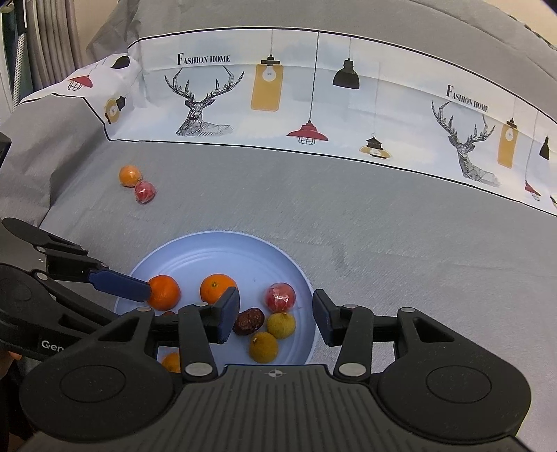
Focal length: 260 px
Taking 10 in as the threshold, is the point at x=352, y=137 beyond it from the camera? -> yes
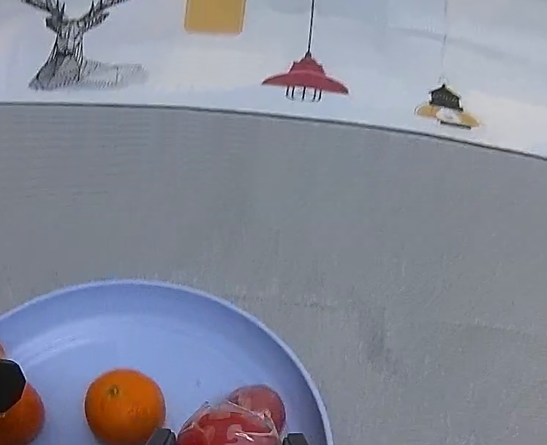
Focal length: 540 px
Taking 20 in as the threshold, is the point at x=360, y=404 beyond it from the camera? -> no
